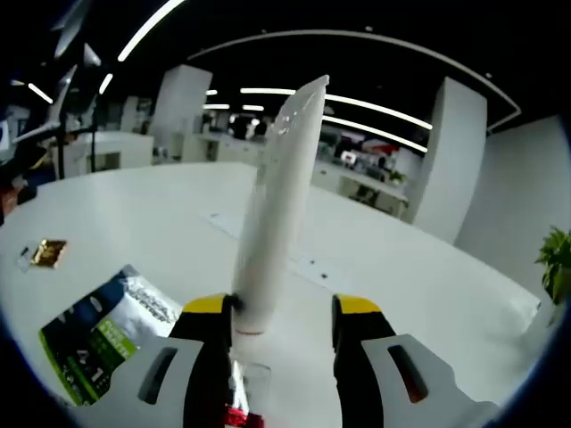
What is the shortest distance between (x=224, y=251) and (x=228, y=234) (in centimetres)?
5.6

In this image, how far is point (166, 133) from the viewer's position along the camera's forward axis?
3303mm

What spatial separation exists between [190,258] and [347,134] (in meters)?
4.512

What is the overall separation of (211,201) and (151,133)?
15.034ft

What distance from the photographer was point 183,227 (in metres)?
0.299

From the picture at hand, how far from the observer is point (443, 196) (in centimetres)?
178.0

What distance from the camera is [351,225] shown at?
0.555m

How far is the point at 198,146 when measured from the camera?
3.218 metres

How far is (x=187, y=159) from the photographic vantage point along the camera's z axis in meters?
3.264

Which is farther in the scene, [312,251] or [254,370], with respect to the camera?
[312,251]

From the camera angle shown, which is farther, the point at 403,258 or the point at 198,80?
the point at 198,80

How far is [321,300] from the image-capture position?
0.231 metres

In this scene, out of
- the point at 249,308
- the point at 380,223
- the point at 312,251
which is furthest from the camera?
the point at 380,223

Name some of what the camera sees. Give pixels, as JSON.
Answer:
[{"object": "sachets", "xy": [103, 334]}, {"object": "upright white tube", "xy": [272, 210]}]

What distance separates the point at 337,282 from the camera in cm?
27.6

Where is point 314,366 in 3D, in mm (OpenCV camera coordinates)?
(30, 145, 135)

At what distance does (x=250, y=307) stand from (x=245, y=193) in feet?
1.602

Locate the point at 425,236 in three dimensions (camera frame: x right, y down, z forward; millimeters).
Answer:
(619, 100, 654)
